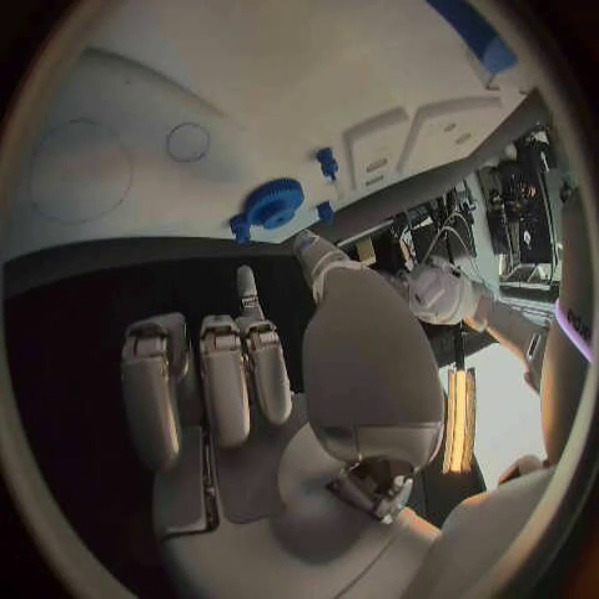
Camera distance of the gear near (268, 204)?
=> 14.4cm
How far into the scene is the point at (351, 134), counting from the camera?
=> 9.9cm
What depth would a depth sensor at the camera report for the point at (263, 186)?
=> 13.1cm
Give me the range from the camera to the point at (325, 192).
=> 19.1cm
How far apart are the point at (263, 186) and the gear near (268, 204) in real space, point to point?
=> 1.5cm
What is the distance between the point at (237, 157) and the point at (325, 192), measured point to point?
=> 12.9cm
Please tell me the depth of the point at (256, 169) as seen from the camera.
=> 10.8cm
Looking at this photo, what's the depth of the point at (272, 155)?
=> 10.1cm
